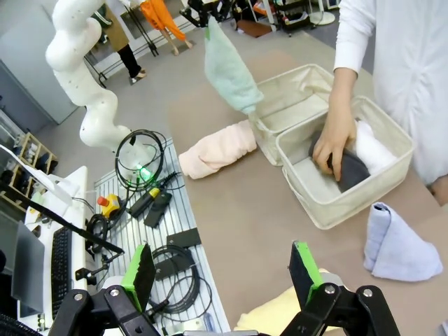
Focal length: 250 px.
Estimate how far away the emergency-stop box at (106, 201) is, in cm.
100.0
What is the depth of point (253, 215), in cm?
65.7
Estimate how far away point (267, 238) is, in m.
0.61
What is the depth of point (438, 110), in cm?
41.2
